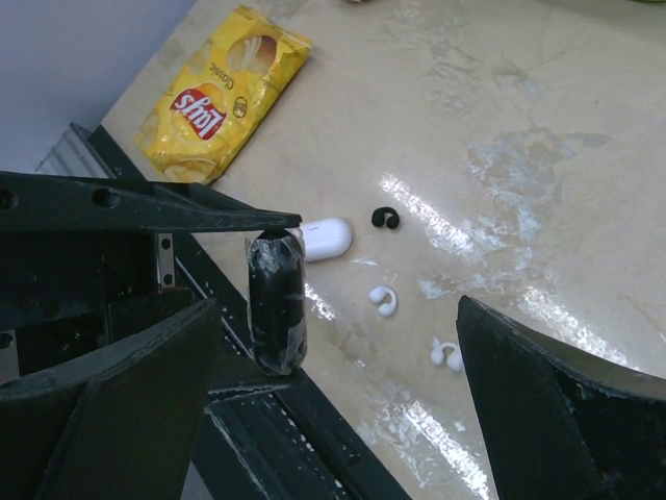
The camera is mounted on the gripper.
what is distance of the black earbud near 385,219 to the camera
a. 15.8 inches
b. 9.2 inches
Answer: a
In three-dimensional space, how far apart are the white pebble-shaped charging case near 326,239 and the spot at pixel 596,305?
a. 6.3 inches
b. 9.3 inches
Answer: b
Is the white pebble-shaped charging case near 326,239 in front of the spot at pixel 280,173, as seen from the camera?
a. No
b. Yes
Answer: b
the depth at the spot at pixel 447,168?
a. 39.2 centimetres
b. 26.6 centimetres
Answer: a
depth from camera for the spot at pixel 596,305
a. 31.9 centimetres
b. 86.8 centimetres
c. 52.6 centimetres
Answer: a
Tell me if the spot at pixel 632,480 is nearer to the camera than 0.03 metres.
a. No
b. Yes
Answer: a
